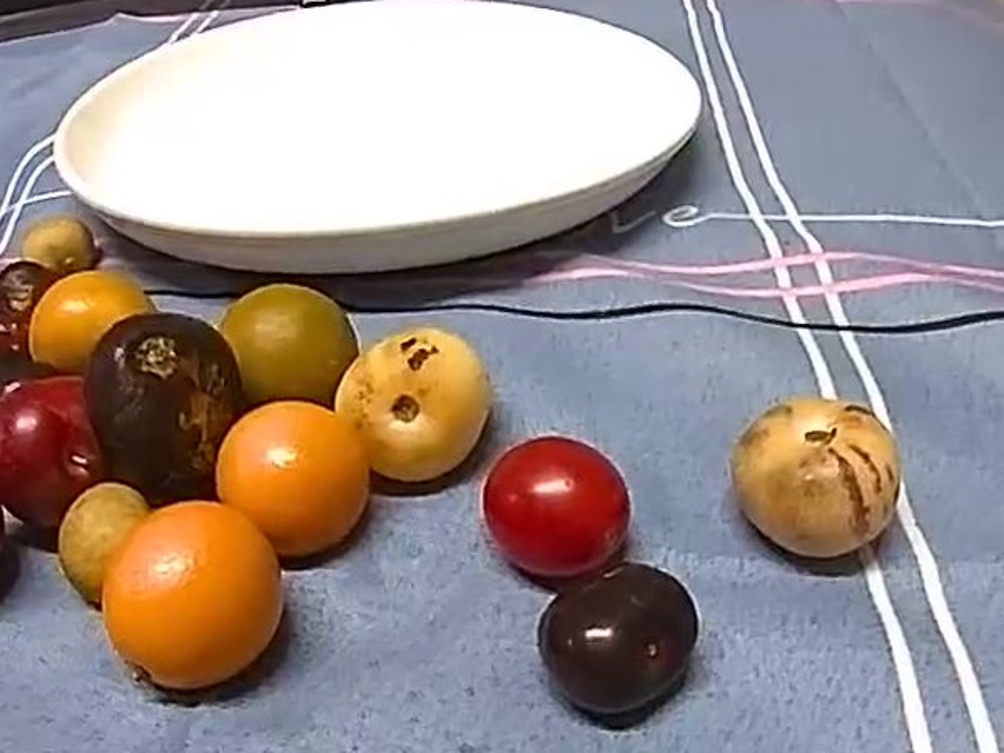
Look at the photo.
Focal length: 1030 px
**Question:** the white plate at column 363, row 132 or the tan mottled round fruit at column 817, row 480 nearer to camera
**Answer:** the tan mottled round fruit

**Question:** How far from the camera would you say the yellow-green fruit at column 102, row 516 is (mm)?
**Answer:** roughly 215 millimeters

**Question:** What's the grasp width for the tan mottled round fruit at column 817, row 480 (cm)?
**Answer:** roughly 3.8 centimeters

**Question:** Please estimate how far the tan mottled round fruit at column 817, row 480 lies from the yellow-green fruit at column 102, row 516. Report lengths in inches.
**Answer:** roughly 6.3 inches

